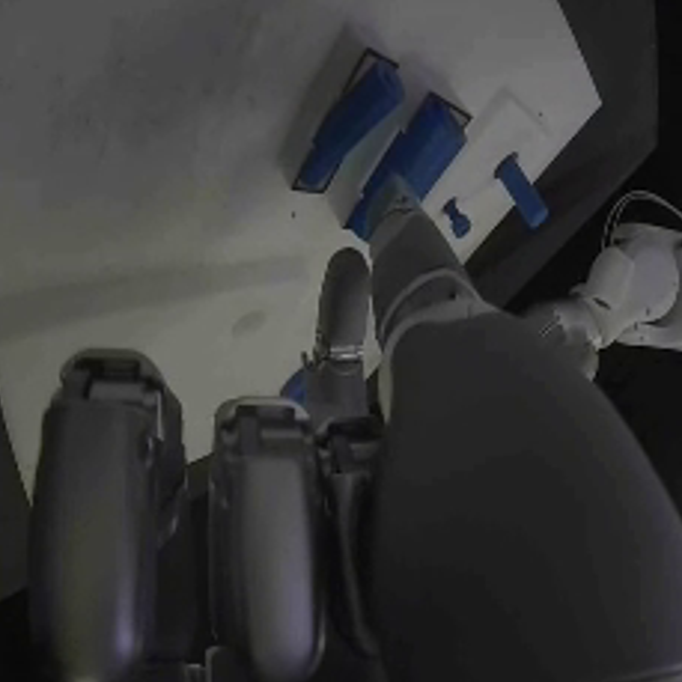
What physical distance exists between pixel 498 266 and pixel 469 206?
0.768ft

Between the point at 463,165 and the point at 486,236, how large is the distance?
0.168m

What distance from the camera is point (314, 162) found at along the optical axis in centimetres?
16.1

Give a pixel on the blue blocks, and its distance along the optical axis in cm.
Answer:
(352, 111), 14.1 cm

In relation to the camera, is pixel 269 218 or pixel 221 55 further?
pixel 269 218

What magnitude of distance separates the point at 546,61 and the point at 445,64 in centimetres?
9.0

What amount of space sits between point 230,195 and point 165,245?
3.2 cm

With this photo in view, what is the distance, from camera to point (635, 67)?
271mm

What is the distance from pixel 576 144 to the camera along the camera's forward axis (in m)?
0.332

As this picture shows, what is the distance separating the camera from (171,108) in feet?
0.394

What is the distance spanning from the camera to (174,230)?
6.29 inches

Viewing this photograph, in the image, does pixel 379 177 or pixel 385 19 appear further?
pixel 379 177

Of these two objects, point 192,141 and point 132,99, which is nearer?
point 132,99

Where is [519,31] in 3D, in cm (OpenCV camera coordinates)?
(8.8, -13.2, 17.4)

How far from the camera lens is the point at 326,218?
215 mm

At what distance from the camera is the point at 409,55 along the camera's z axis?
0.156 meters

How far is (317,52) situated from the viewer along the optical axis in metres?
0.134

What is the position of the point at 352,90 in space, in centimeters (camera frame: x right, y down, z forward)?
(0.3, -7.4, 13.9)
